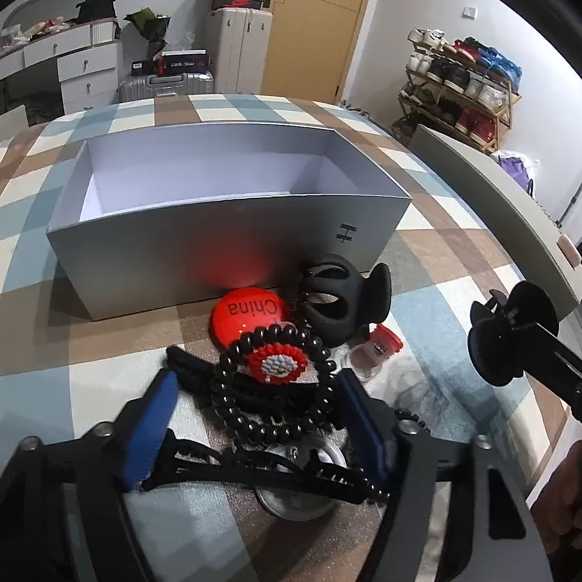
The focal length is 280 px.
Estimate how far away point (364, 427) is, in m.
0.08
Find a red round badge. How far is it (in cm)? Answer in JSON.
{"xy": [241, 310], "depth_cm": 14.2}
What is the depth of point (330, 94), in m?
1.81
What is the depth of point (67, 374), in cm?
11.4
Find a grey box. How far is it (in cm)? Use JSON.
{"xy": [164, 216], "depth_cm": 9.8}
